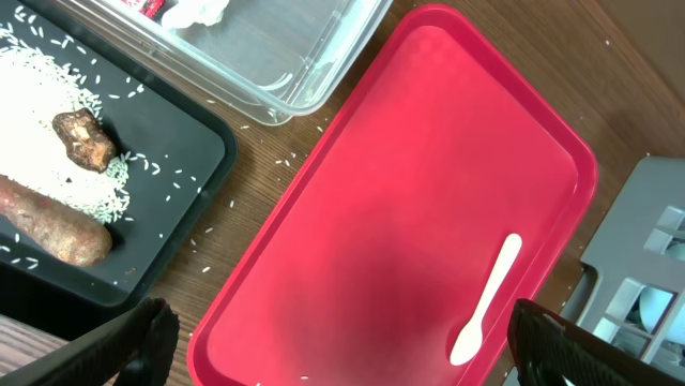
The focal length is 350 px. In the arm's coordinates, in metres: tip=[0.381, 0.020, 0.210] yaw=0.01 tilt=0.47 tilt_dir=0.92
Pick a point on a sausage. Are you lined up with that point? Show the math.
Sausage: at (54, 232)
Going straight down, the gripper lands at: (267, 210)
Offset right in the picture ~ -0.145 m
Offset up in the picture ~ -0.006 m
Picture right, in the arm's axes = (cos(yaw), sin(yaw)) = (cos(0.01), sin(0.01)) = (1.000, 0.010)
Picture up, in the arm's axes = (-sin(yaw), cos(yaw)) = (-0.010, 1.000)
Move = offset right * picture right + offset up * picture up = -0.145 * (1.000, 0.010) + (-0.006) * (-0.010, 1.000) = (-0.145, -0.007) m
New position = tip + move = (0.381, 0.020) + (-0.145, -0.007) = (0.236, 0.013) m
Length of the move = sqrt((-0.145)**2 + (-0.007)**2) = 0.145 m
Lined up (within 0.02 m)? 0.145 >= 0.02, so no
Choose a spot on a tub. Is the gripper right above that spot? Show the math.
Tub: at (289, 54)
Going straight down, the gripper lands at: (267, 210)
Offset right in the picture ~ 0.018 m
Offset up in the picture ~ 0.134 m
Picture right, in the arm's axes = (cos(yaw), sin(yaw)) = (cos(0.01), sin(0.01)) = (1.000, 0.010)
Picture up, in the arm's axes = (-sin(yaw), cos(yaw)) = (-0.010, 1.000)
Move = offset right * picture right + offset up * picture up = 0.018 * (1.000, 0.010) + 0.134 * (-0.010, 1.000) = (0.017, 0.134) m
New position = tip + move = (0.381, 0.020) + (0.017, 0.134) = (0.398, 0.154) m
Length of the move = sqrt(0.017**2 + 0.134**2) = 0.135 m
Lined up (within 0.02 m)? 0.135 >= 0.02, so no
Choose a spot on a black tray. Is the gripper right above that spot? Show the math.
Black tray: at (161, 214)
Going straight down, the gripper lands at: (267, 210)
Offset right in the picture ~ -0.085 m
Offset up in the picture ~ 0.000 m
Picture right, in the arm's axes = (cos(yaw), sin(yaw)) = (cos(0.01), sin(0.01)) = (1.000, 0.010)
Picture up, in the arm's axes = (-sin(yaw), cos(yaw)) = (-0.010, 1.000)
Move = offset right * picture right + offset up * picture up = -0.085 * (1.000, 0.010) + 0.000 * (-0.010, 1.000) = (-0.085, -0.001) m
New position = tip + move = (0.381, 0.020) + (-0.085, -0.001) = (0.296, 0.019) m
Length of the move = sqrt((-0.085)**2 + (-0.001)**2) = 0.085 m
Lined up (within 0.02 m)? 0.085 >= 0.02, so no
